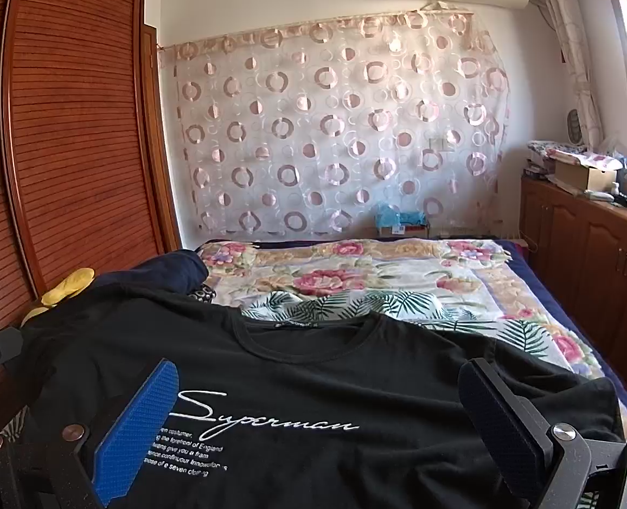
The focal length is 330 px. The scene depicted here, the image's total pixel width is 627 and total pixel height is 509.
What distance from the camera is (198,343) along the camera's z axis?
407mm

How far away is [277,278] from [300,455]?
101.6cm

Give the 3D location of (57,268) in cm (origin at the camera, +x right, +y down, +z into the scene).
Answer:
(-79.3, 3.6, 81.8)

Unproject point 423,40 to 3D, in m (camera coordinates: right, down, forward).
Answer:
(0.677, -1.342, 1.704)

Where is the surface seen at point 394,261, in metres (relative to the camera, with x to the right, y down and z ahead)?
(0.323, 0.025, 1.317)

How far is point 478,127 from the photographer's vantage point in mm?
1819

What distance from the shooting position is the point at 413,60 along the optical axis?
5.798 feet

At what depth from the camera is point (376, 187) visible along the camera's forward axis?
2086 millimetres

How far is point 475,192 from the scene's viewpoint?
1.961 meters

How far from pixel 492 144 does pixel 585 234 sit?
880mm

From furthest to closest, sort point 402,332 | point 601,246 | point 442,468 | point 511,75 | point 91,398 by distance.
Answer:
point 511,75 > point 601,246 > point 402,332 > point 91,398 > point 442,468

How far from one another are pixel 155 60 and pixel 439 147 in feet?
6.492

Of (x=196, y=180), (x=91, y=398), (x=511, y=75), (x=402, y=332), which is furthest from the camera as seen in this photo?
(x=196, y=180)

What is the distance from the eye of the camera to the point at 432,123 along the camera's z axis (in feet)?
6.175

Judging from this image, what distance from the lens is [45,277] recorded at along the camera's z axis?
770 millimetres

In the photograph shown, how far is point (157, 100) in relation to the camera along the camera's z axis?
6.500 ft

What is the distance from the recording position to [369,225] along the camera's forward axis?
216.6 cm

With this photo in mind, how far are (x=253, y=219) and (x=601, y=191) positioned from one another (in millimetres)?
2122

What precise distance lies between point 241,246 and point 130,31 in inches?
45.41

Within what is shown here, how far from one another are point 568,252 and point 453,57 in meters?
1.341

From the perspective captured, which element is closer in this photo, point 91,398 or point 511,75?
point 91,398

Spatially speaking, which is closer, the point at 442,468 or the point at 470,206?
the point at 442,468

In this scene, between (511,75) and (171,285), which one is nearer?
(171,285)
